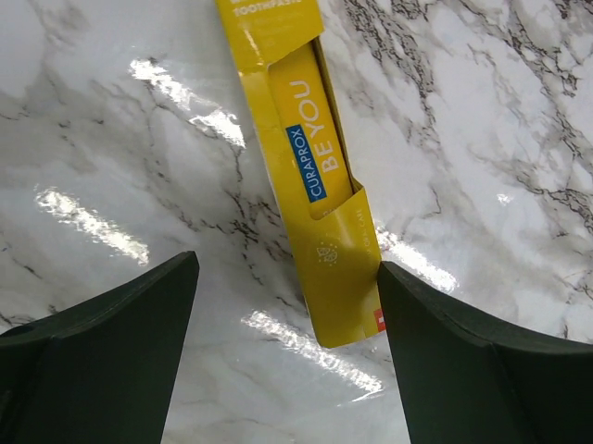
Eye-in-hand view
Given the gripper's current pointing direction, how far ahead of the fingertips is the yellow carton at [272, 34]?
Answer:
5.8 centimetres along the approach axis.
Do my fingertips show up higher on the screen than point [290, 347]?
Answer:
Yes.
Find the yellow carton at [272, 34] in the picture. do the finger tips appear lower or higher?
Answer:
In the picture, the finger tips appear lower than the yellow carton at [272, 34].
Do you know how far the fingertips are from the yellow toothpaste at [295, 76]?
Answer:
Looks like 7.8 centimetres.
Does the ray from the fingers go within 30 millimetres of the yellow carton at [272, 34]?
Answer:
No
